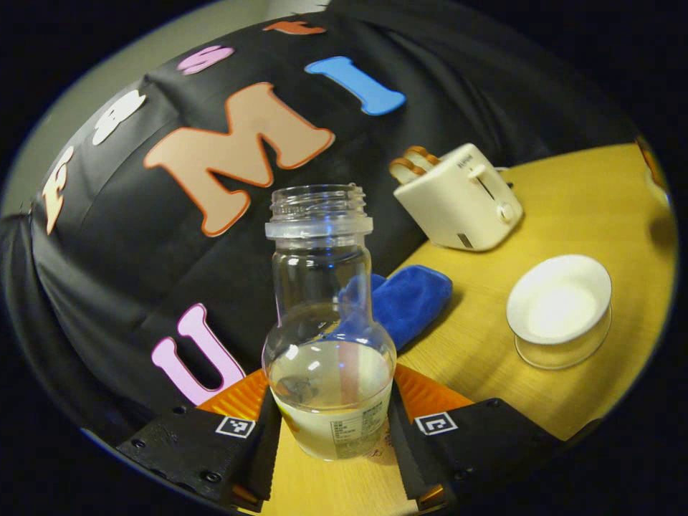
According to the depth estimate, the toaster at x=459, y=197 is 289mm from the camera.
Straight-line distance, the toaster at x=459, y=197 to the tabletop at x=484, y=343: 224mm.
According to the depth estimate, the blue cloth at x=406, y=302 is 287mm from the camera.
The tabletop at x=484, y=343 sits 170mm from the camera.
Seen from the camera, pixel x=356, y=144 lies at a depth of 473mm.
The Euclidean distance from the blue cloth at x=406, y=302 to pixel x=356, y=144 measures 412mm.
